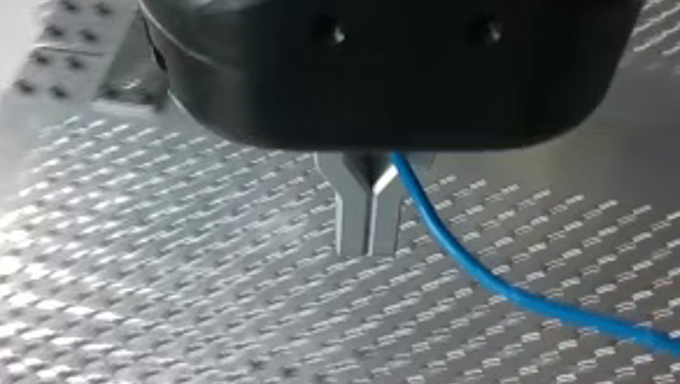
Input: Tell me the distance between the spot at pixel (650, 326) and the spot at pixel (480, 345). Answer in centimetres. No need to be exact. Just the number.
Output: 10
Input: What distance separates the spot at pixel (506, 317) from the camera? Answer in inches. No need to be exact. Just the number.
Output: 17
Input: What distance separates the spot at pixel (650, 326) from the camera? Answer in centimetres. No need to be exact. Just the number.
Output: 41
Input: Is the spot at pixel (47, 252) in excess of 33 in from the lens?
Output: No.
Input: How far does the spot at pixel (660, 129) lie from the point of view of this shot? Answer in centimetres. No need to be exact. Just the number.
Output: 48
